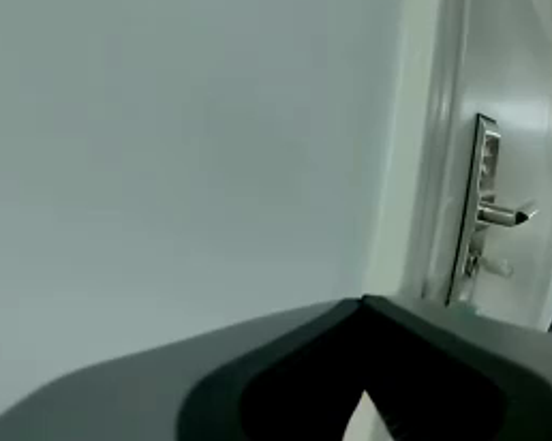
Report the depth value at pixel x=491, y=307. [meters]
Around 0.541 m.
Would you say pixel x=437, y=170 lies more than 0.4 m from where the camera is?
No.
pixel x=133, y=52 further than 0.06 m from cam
Yes.
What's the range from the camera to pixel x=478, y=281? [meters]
Around 0.446 m.
